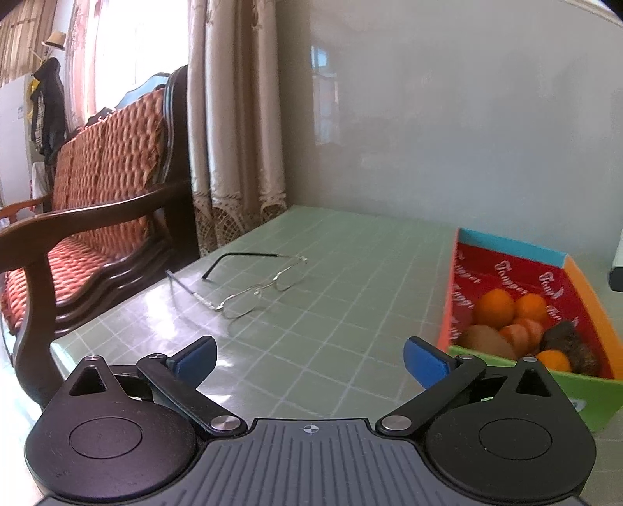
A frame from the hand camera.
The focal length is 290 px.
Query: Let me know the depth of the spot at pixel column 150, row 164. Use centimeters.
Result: 64.4
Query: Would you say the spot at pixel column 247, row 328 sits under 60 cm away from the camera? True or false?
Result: True
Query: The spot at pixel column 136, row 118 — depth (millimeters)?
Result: 664
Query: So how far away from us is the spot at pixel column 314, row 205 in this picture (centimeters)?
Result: 66.8
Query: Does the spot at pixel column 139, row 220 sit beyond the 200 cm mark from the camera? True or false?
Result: False
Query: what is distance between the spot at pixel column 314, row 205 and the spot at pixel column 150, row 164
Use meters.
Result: 0.448
